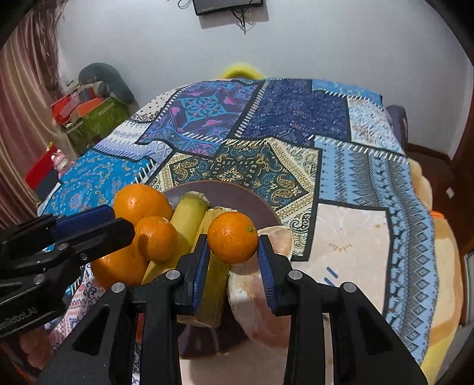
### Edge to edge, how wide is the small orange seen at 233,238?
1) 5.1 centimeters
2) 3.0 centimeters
2

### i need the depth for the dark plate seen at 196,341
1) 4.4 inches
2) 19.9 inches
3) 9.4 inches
1

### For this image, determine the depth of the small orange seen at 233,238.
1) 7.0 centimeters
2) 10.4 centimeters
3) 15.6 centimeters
2

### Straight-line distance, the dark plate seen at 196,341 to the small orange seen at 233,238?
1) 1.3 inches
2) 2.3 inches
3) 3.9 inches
3

